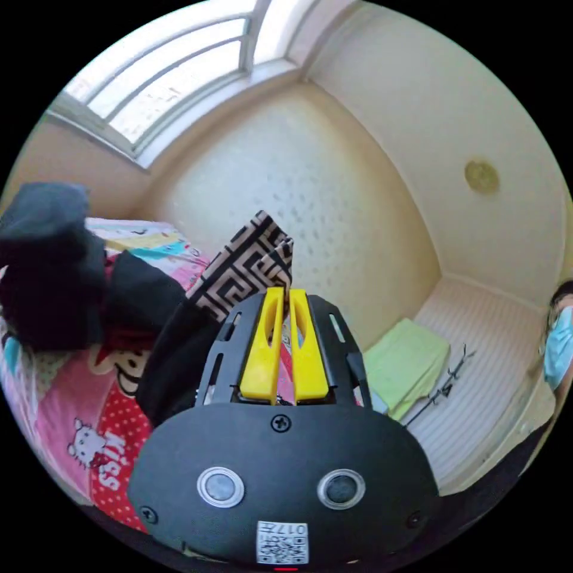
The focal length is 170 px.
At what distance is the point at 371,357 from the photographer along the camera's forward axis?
7.200 feet

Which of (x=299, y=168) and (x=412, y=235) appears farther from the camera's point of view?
(x=412, y=235)

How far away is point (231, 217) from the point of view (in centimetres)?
142.9

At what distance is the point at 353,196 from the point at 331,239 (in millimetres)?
601

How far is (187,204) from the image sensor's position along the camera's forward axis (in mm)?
1273

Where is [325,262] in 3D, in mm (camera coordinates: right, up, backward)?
(395, 322, -1800)

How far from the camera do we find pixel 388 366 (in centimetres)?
192.2

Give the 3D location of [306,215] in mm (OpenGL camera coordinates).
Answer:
(173, 780, -1610)

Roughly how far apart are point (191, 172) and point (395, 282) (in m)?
2.82

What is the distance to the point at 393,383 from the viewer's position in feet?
5.64

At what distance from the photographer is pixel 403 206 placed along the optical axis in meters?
1.90

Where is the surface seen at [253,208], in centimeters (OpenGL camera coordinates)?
(-33.6, 78.5, -145.9)

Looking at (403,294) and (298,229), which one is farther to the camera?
(403,294)

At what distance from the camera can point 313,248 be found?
1.72 m

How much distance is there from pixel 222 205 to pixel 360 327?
222.6 centimetres

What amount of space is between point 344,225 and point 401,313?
176.9cm

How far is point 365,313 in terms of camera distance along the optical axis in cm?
215.0

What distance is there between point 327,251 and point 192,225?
1394 millimetres

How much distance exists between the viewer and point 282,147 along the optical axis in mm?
1338

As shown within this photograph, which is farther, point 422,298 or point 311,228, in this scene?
point 422,298

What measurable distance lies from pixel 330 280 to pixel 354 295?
417 millimetres
